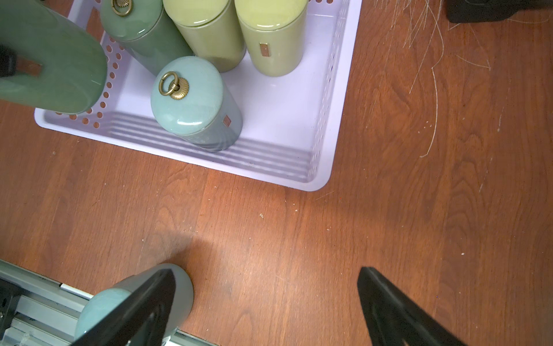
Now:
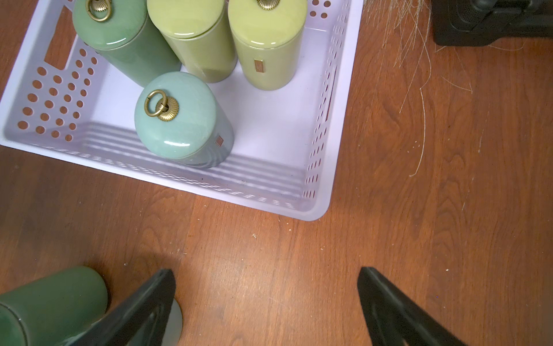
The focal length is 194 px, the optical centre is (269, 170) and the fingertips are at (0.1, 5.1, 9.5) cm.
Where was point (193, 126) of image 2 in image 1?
[202, 104]
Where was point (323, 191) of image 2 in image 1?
[324, 163]
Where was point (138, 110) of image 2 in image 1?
[153, 91]
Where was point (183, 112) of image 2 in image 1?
[193, 91]
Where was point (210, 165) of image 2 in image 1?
[220, 148]
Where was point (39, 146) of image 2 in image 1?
[72, 128]
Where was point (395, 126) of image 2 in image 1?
[405, 106]
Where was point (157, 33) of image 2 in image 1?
[172, 25]
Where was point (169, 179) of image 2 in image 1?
[182, 154]
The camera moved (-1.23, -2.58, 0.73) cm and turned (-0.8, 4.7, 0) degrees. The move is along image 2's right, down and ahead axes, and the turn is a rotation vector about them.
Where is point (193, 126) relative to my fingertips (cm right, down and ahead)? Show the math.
Same point in image 1: (202, 104)
Lens distortion: small
Corrected for the turn = (202, 104) rotated by (0.8, -4.7, 0) degrees = (183, 99)
Parallax in y = 99 - 126 = -27 px
Pixels from centre = 99 - 170 = -71 px
Depth = (focal length * move down - pixels from centre * move ahead) / parallax = (194 * (-2.58) - (-71) * 0.73) / (-27) = (-500.52 - (-51.83)) / (-27) = -448.69 / (-27) = 16.6 cm
Right of the camera: about -6.5 cm
Down from the camera: about -3.5 cm
From the fingertips = (right, down, depth) - fingertips = (-6.5, -3.5, 16.6) - (0.1, 5.1, 9.5) = (-6.6, -8.6, 7.1) cm
Between the fingers? no
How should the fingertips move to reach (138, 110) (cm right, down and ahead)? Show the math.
Same point in image 1: (153, 91)
Lens distortion: small, but non-square pixels can throw off triangulation
Depth by eye: about 17.7 cm
Right of the camera: about -11.9 cm
Down from the camera: about -5.1 cm
From the fingertips = (right, down, depth) - fingertips = (-11.9, -5.1, 17.7) - (0.1, 5.1, 9.5) = (-12.0, -10.2, 8.2) cm
Between the fingers? no
